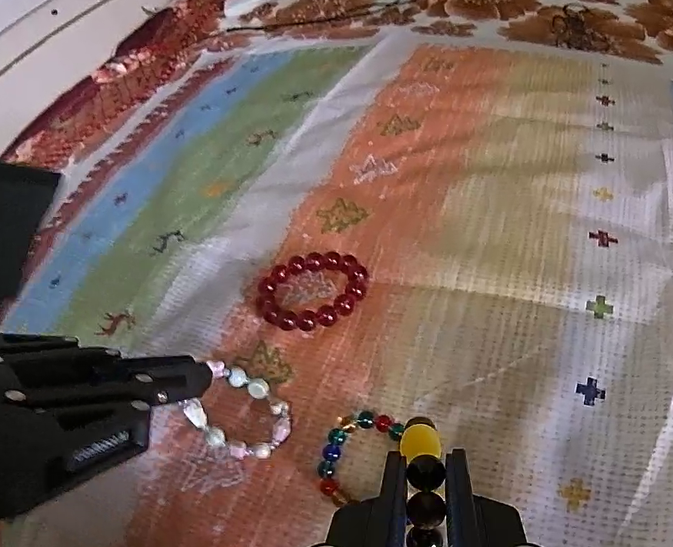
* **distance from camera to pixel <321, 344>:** 0.285 meters.
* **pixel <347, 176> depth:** 0.396 meters.
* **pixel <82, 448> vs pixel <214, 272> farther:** Pixel <214, 272>.
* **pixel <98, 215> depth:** 0.468 meters.
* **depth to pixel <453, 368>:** 0.247 meters.
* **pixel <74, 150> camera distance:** 0.635 meters.
